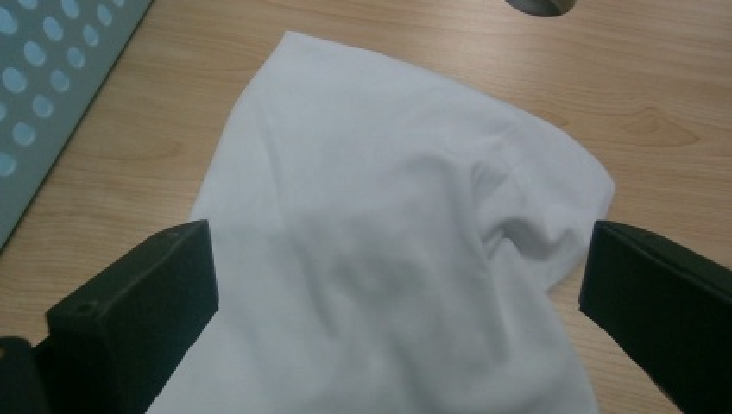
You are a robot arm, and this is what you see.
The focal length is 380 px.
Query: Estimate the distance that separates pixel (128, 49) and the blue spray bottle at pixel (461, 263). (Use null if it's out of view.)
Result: null
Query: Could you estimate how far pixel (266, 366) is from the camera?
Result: Around 12 centimetres.
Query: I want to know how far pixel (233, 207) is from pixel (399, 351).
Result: My estimate is 9 centimetres.
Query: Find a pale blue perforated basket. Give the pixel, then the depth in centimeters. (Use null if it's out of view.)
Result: (52, 78), 16 centimetres
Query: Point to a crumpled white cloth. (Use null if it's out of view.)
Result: (389, 240)
